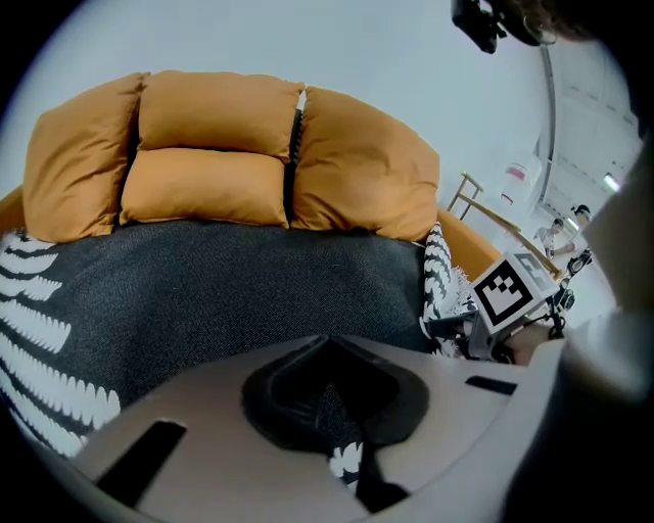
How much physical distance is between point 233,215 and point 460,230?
27.70 inches

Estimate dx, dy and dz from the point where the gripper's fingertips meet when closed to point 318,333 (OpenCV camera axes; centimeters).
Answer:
(-1.9, 3.3, 6.3)

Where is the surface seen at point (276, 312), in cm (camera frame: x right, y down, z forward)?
(-6.2, 6.3, 17.7)

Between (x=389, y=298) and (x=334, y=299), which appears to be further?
(x=389, y=298)

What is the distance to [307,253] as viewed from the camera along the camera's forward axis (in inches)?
10.47

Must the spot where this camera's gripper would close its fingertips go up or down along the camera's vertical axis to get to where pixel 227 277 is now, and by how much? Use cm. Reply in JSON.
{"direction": "up", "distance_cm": 3.1}

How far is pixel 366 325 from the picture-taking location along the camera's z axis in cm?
19.8

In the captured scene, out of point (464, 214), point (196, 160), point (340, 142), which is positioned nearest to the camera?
point (196, 160)

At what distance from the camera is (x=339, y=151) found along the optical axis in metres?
0.302

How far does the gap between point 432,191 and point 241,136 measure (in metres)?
0.581

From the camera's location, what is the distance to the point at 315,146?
292 mm

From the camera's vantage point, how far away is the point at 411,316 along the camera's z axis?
0.239 m

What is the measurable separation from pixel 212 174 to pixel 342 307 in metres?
0.320

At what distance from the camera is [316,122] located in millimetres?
273

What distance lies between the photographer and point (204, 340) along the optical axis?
0.408ft

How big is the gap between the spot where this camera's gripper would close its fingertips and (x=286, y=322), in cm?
8.7

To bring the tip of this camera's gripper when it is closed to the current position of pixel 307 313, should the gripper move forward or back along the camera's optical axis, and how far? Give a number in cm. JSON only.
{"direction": "forward", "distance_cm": 7.9}

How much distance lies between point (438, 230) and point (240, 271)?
555mm

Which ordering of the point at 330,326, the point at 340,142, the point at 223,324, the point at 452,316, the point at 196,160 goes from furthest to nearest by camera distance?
the point at 340,142 > the point at 452,316 > the point at 196,160 > the point at 330,326 > the point at 223,324

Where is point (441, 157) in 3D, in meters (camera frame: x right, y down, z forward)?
(0.582, -0.525, 0.592)

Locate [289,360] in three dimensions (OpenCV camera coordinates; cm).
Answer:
(-1.9, 5.1, 7.0)

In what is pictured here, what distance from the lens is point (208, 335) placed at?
0.130 meters

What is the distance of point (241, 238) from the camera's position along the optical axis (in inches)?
9.72

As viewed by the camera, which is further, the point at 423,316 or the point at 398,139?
the point at 398,139

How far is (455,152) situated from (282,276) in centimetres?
103.1

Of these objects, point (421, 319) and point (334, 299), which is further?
point (421, 319)

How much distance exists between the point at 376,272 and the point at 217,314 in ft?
0.856
